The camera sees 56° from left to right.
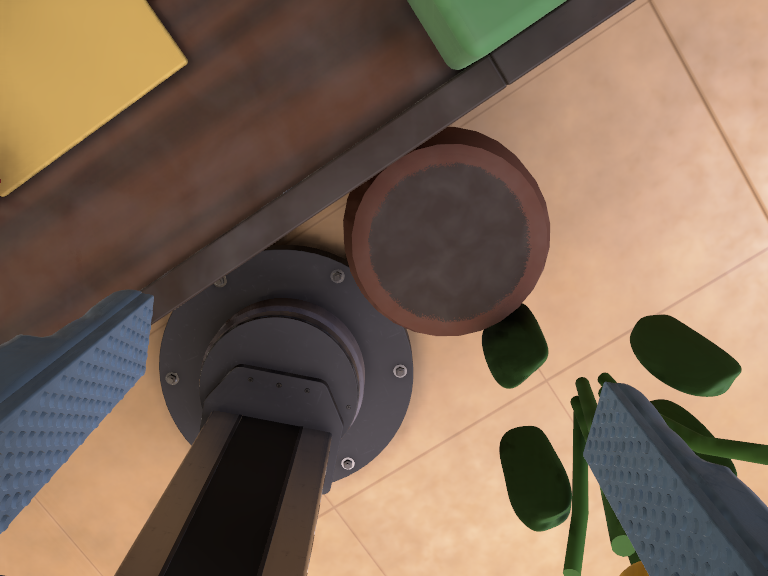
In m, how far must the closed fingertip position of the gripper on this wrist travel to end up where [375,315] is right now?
1.12

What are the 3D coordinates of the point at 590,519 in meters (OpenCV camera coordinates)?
(0.422, 0.473, 1.475)

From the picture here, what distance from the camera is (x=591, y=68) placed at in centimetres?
126.4

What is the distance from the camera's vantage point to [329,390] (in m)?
1.25

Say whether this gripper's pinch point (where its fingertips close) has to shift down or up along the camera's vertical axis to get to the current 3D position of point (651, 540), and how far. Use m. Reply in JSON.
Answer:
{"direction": "down", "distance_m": 0.031}

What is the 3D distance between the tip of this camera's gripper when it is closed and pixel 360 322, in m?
1.13

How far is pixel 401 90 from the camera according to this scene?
1.466 ft

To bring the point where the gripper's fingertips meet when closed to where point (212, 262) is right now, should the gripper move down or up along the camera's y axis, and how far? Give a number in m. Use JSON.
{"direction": "up", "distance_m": 0.042}

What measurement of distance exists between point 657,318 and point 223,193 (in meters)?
0.83

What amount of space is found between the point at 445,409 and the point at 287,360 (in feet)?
1.16

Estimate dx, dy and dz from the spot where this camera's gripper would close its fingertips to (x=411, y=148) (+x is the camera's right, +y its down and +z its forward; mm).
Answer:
(20, -112, 244)

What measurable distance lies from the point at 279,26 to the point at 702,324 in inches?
46.13

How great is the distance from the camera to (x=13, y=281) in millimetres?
479

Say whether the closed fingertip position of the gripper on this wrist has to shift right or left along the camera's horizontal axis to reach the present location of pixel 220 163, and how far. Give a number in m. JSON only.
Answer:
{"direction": "left", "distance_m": 0.101}

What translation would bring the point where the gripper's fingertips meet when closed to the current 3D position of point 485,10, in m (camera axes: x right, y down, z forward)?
(0.048, -0.149, 0.116)

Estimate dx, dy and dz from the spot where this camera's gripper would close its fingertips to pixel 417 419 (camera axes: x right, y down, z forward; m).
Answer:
(0.069, 0.234, 1.220)

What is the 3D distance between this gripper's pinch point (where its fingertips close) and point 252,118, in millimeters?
289

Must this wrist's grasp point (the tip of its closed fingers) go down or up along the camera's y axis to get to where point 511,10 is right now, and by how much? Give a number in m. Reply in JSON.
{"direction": "up", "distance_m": 0.149}

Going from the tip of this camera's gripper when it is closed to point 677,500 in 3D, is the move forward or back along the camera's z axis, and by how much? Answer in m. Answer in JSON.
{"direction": "back", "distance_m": 0.056}

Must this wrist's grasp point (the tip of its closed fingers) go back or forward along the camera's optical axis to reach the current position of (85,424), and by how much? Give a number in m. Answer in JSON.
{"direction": "back", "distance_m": 0.045}
